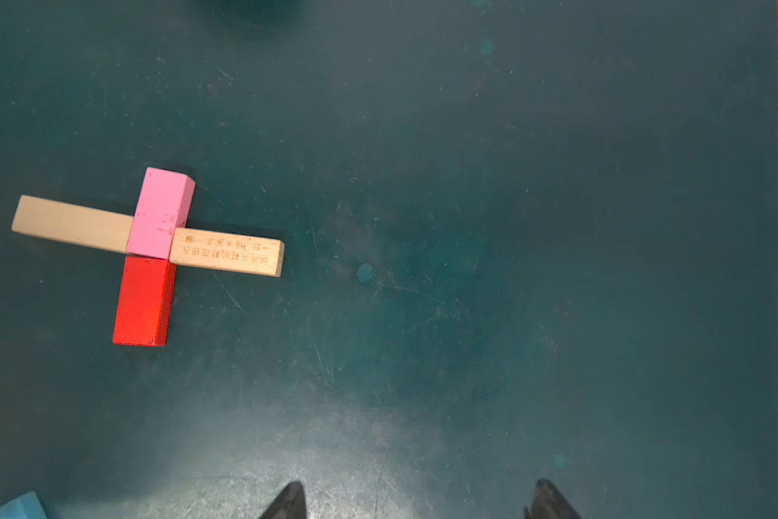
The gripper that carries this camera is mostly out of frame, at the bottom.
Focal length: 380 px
forward distance from the gripper tips along the approach axis to the pink block at (165,197) (inches) = 8.6
the tan block at (202,248) left-right offset from the fingertips (inches) = left: 6.1
required lateral move for the pink block at (165,197) = left
distance, fingertips to the red block at (147,290) (inches) = 10.5
axial distance tip to the tan block at (202,248) (inches) = 8.0
